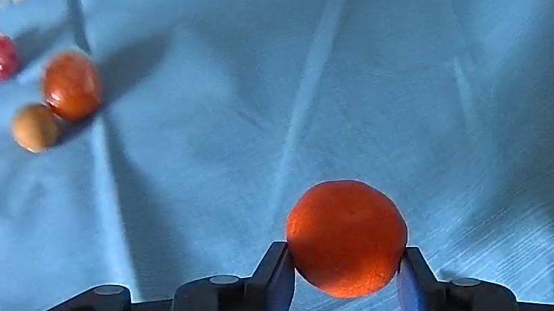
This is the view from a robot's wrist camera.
Would a 1.5cm slot accommodate the orange at (345,233) widthwise? Return a boolean.
=> false
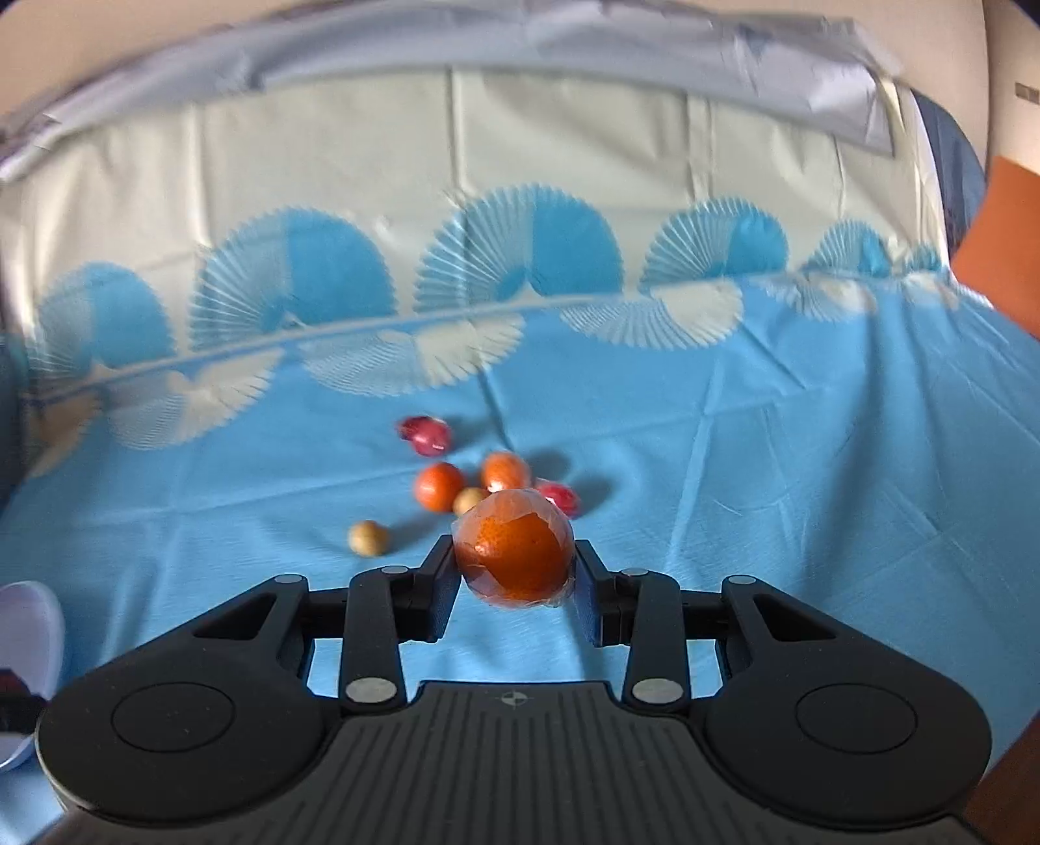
Would a 8cm slot accommodate the red fruit at (428,435) widthwise? Return a boolean.
=> true
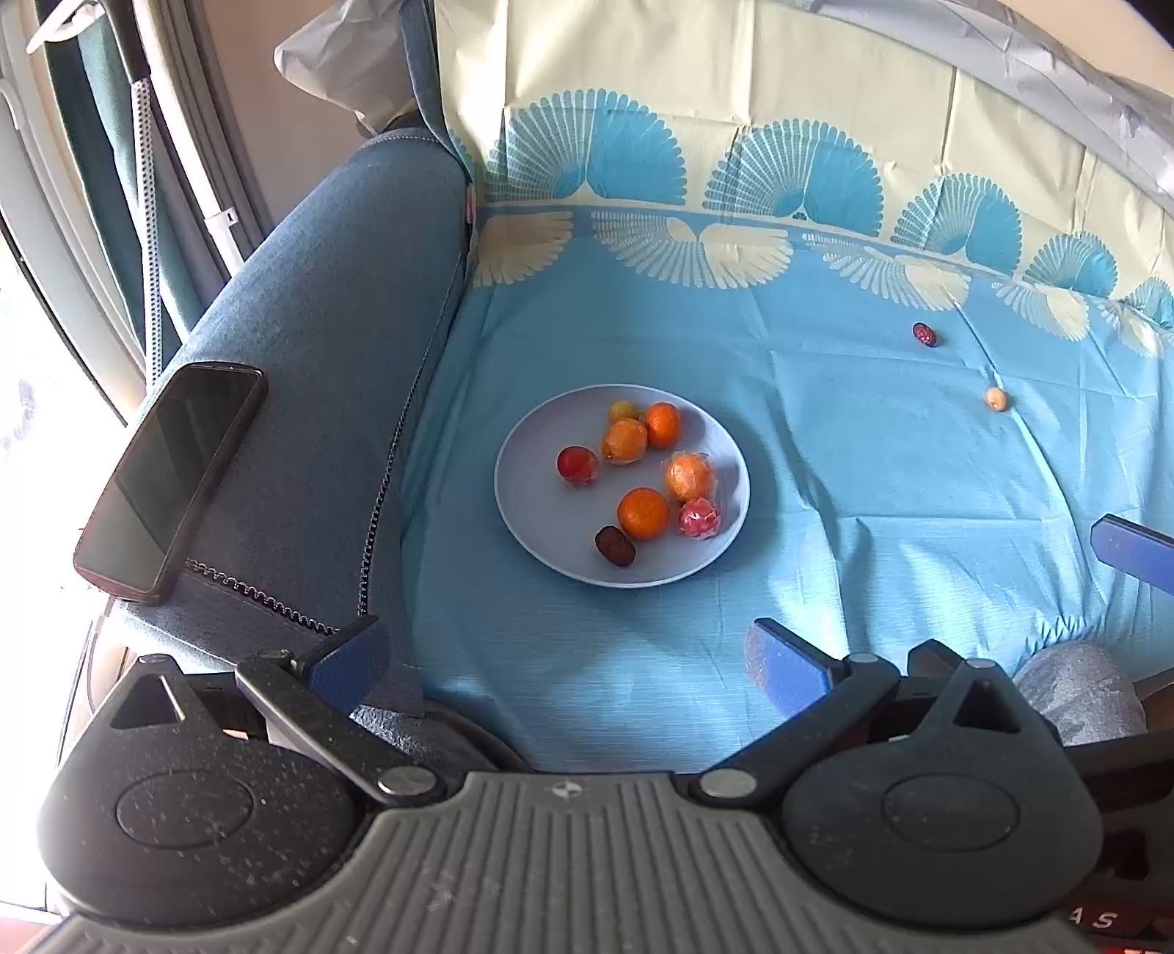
Would a 14cm slot accommodate the pale plate widthwise? Return a boolean.
=> false
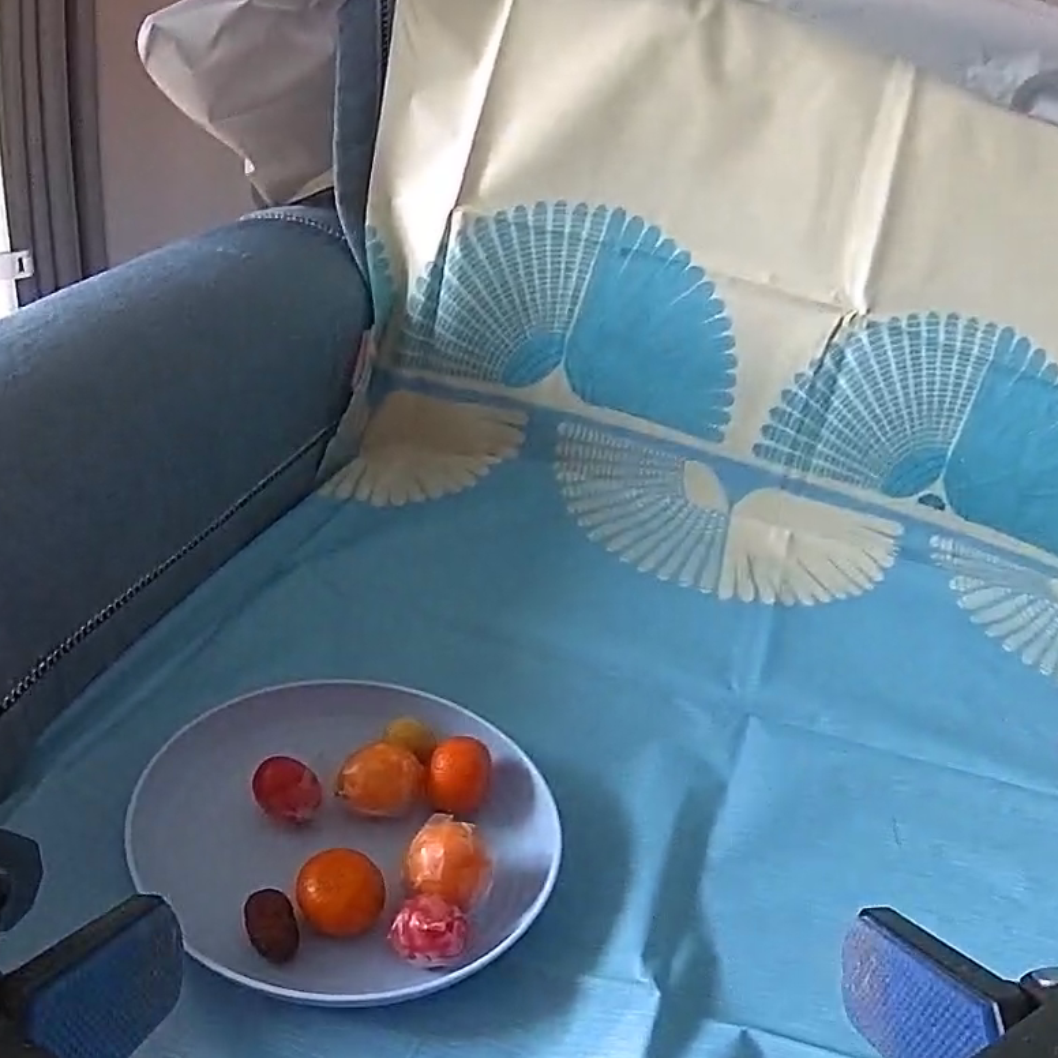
Would a 8cm slot accommodate the pale blue plate widthwise? Return a boolean.
=> false
